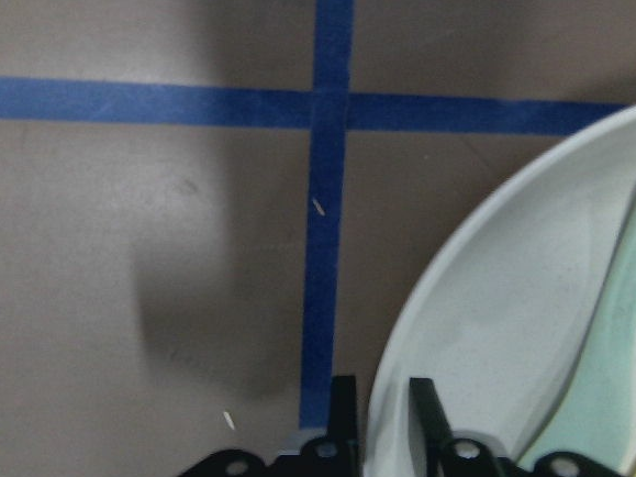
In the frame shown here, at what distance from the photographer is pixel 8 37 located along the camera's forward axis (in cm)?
13.3

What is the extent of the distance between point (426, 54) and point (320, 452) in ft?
0.365

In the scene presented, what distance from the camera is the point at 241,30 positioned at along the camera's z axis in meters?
0.140

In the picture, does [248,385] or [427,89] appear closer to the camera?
[427,89]

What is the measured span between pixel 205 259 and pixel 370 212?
0.053m

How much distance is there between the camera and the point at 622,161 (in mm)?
151

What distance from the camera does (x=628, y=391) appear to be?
0.184m

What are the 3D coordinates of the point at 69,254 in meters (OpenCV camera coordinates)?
(-0.072, 0.005, 0.152)

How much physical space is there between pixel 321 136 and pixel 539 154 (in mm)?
71

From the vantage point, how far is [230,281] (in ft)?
0.528

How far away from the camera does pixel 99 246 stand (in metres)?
0.152

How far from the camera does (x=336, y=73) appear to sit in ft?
0.482

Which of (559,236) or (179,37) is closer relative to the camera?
(179,37)

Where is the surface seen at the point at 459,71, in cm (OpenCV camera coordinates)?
(4.2, -5.0, 15.2)

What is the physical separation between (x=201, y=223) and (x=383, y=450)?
0.094m

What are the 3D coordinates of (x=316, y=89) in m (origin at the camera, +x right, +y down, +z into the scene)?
(0.000, -0.043, 0.148)

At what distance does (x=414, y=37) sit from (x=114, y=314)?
121 millimetres

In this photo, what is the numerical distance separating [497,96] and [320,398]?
11.5 centimetres

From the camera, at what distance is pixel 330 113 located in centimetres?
15.0

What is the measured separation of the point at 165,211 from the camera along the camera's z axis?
0.498 ft
